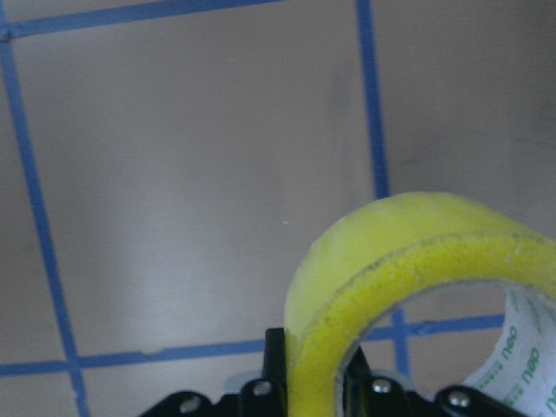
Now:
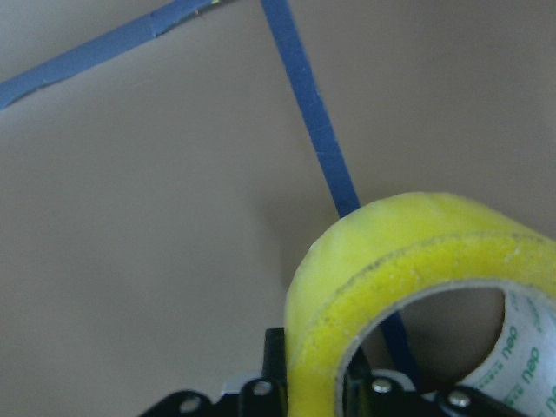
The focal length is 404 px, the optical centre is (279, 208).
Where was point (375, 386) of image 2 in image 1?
on the gripper
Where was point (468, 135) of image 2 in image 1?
[152, 171]
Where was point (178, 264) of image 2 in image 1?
out of view
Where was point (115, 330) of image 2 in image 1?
out of view
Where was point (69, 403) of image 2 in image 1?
out of view
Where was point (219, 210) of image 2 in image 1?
[3, 182]
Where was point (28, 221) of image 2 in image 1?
out of view
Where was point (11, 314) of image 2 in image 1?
out of view
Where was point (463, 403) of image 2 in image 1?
on the gripper
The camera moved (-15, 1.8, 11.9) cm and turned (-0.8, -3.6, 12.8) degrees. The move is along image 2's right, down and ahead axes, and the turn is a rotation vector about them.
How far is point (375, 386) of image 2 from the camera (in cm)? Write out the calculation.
Match in image 1: it moves with the camera, so can't triangulate
Depth by eye ~ 11.2 cm
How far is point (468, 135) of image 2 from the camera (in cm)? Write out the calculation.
Match in image 1: (152, 171)
Lens distortion: small
With the camera's turn undone = (152, 171) rotated by (0.8, 3.6, -12.8) degrees = (174, 192)
Shift in x = 174 - 468 = -294 px
Pixels from centre = 174 - 279 = -105 px
Depth = (focal length * move right - pixels from centre * move ahead) / shift = (404 * (-15) - (-105) * 11.9) / (-294) = (-6060 - (-1249.5)) / (-294) = -4810.5 / (-294) = 16.4 cm
